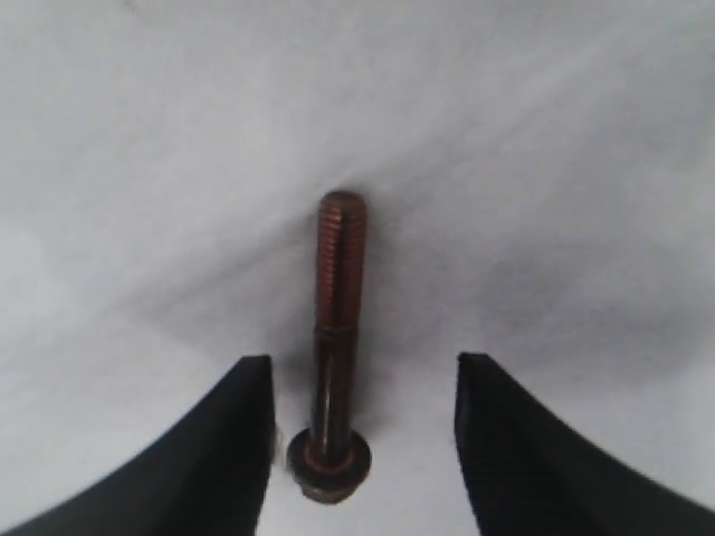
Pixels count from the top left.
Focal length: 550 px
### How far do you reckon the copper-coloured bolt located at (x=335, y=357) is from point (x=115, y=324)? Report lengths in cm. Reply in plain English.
The actual distance between the copper-coloured bolt located at (x=335, y=357) and point (x=115, y=324) is close to 4.9 cm.

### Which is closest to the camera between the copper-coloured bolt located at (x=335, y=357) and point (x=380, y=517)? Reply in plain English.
Of the copper-coloured bolt located at (x=335, y=357) and point (x=380, y=517), the camera is closer to the copper-coloured bolt located at (x=335, y=357).

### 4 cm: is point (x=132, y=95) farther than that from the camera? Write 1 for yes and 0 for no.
1

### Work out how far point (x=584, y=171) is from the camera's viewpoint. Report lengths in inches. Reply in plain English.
Point (x=584, y=171) has a depth from the camera of 4.5 in.

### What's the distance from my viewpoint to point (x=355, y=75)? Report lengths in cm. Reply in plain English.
Looking through the camera, point (x=355, y=75) is about 9.9 cm away.

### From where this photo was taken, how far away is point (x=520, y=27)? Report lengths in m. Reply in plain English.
The distance from the camera to point (x=520, y=27) is 0.097 m.

